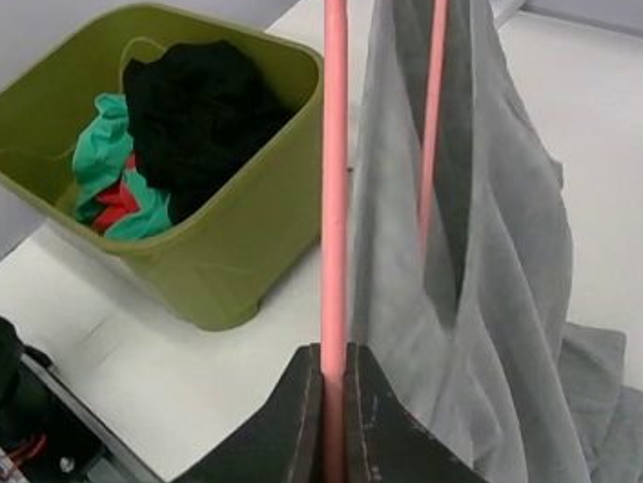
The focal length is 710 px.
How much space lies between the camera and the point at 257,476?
0.257 ft

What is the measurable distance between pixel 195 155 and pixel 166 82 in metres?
0.10

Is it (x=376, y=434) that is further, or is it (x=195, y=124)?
(x=195, y=124)

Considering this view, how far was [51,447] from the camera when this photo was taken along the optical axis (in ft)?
2.17

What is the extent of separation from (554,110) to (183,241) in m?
0.45

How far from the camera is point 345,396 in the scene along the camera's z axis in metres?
0.11

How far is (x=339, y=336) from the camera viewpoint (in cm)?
12.9

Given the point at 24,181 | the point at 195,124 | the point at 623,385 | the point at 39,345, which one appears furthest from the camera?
the point at 24,181

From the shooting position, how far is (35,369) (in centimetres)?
73.8

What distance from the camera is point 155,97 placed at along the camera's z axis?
70.4 centimetres

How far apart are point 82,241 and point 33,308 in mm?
227

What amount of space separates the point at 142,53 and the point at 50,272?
289mm

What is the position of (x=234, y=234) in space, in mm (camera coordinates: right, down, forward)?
(-76, -6, 623)

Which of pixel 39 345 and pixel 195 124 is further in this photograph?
pixel 39 345

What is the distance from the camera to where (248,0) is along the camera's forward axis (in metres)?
1.09

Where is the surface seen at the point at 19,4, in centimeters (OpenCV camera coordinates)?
(-35.6, -27.8, 85.6)

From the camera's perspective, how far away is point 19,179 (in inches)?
33.18

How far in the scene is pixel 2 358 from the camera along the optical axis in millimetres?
614

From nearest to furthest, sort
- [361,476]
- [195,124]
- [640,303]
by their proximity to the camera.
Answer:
1. [361,476]
2. [640,303]
3. [195,124]

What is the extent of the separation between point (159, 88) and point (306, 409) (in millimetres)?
641

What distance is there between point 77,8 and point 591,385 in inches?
29.44

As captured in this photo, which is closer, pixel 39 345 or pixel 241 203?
pixel 241 203

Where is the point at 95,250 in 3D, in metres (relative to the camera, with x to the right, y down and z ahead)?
(-0.210, 0.009, 0.668)
